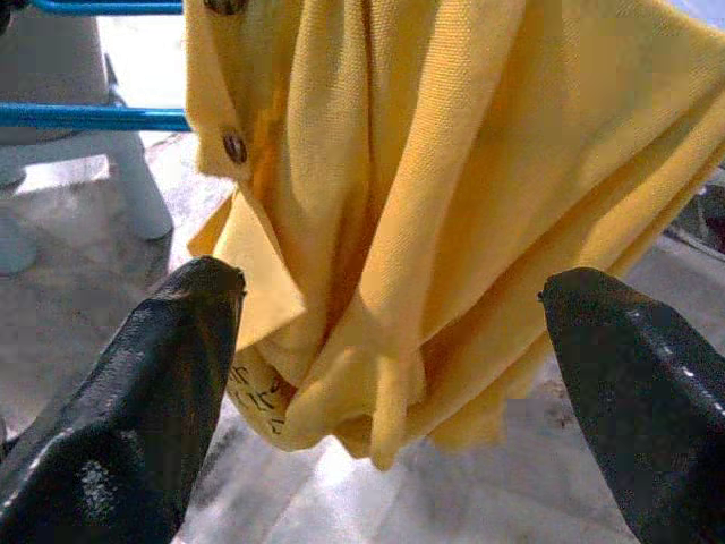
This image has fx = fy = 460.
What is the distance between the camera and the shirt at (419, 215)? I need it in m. 0.120
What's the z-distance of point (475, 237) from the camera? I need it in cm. 13.9
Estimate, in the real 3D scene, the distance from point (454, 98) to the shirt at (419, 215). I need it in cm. 3.0
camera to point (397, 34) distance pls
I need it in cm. 10.4
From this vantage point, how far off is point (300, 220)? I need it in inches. 5.4
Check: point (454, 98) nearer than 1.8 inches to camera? No
